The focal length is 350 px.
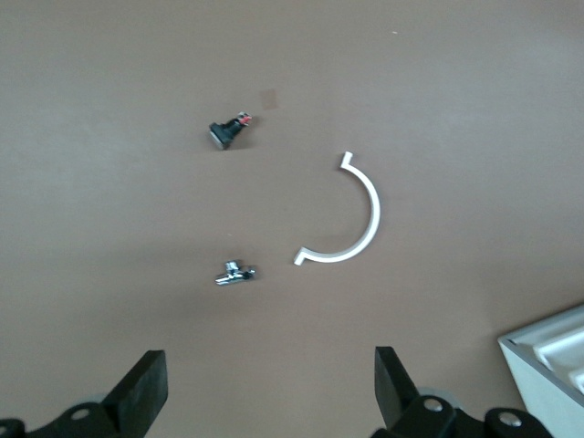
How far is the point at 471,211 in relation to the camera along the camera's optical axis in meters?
0.56

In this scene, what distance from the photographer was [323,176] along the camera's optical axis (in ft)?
1.84

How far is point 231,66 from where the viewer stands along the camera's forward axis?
0.54 m

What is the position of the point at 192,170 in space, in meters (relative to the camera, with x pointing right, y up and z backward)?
(-0.165, 0.085, -0.566)

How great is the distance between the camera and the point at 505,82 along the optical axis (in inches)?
21.14

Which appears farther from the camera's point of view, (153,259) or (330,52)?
(153,259)

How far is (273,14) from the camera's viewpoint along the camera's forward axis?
1.744ft

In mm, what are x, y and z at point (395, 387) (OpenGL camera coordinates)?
(33, -55, -117)

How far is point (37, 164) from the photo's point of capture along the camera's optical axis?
571 millimetres

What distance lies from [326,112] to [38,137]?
0.46 meters

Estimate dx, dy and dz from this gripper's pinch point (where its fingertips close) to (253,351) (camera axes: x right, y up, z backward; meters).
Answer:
(-0.061, -0.159, -0.441)

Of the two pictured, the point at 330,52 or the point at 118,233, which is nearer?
the point at 330,52

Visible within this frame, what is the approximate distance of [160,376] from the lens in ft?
0.48

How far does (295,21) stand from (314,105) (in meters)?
0.13

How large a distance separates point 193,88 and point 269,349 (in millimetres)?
443

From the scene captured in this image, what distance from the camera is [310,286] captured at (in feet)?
1.93

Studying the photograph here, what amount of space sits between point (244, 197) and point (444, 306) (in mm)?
377

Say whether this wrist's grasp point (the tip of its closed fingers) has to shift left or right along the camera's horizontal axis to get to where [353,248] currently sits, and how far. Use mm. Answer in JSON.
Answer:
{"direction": "right", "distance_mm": 104}

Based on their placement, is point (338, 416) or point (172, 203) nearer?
point (172, 203)

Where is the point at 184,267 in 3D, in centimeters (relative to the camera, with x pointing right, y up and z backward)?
(-18.3, -7.5, -58.8)

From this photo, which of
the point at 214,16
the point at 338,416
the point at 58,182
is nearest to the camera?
the point at 214,16

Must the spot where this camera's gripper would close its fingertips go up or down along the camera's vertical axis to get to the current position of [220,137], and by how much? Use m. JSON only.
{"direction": "up", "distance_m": 0.187}

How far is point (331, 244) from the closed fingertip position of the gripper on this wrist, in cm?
41.9

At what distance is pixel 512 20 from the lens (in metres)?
0.53

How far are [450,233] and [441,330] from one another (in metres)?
0.17

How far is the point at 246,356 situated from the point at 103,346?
25.0 cm

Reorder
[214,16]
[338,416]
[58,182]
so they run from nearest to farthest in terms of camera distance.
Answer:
[214,16] → [58,182] → [338,416]
